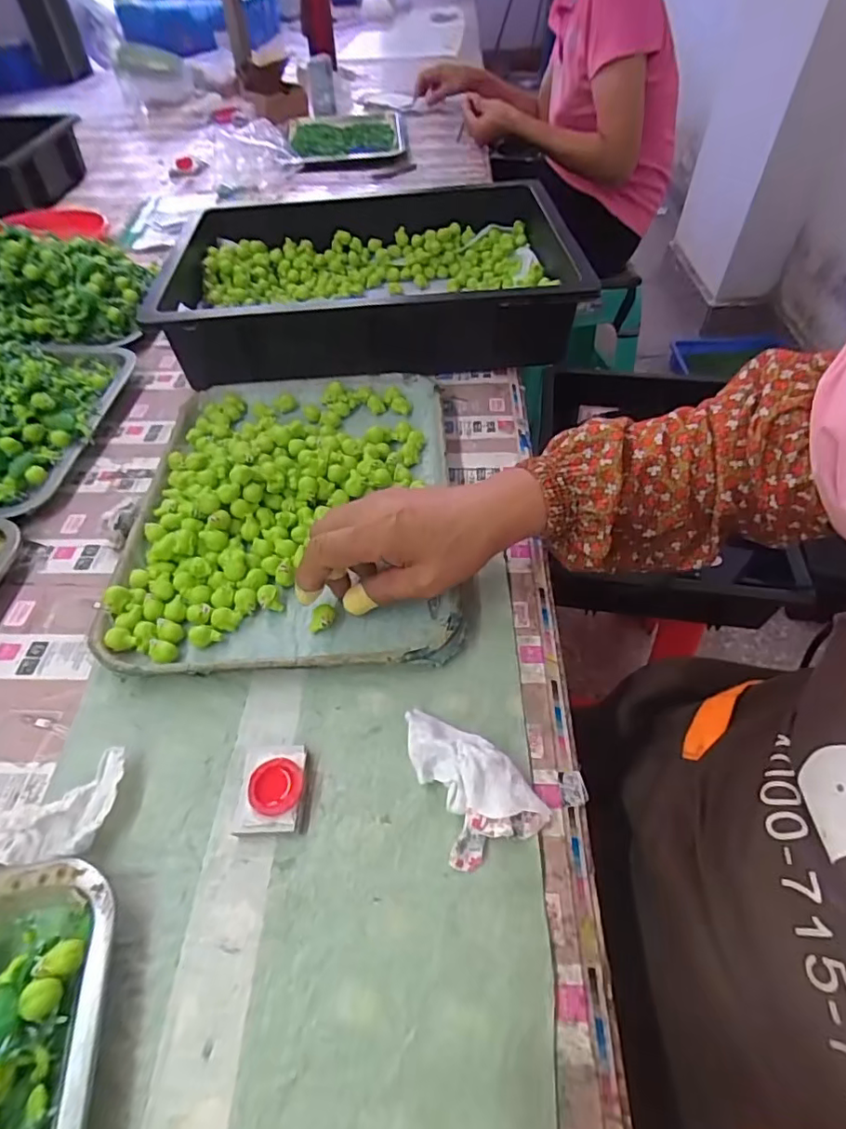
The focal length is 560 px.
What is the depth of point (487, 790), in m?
0.318
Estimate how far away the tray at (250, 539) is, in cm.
47.1
